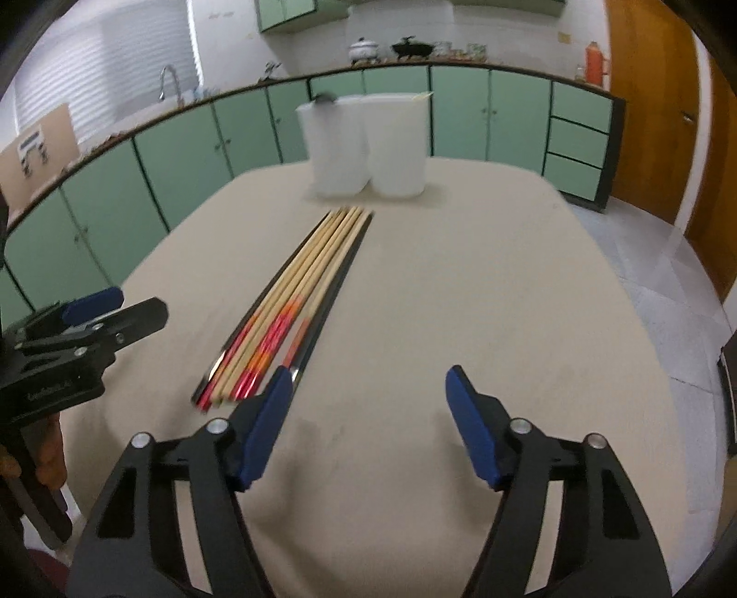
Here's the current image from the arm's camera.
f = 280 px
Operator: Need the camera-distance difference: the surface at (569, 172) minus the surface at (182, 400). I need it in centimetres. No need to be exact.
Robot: Something like 110 centimetres.
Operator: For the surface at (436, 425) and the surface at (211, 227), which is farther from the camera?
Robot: The surface at (211, 227) is the more distant one.
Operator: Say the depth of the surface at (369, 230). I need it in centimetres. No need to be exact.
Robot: It's about 27 centimetres away.
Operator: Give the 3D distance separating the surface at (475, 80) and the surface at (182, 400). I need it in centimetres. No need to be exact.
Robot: Around 183 centimetres, point to point.
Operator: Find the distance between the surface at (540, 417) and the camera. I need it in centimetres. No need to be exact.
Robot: Around 12 centimetres.
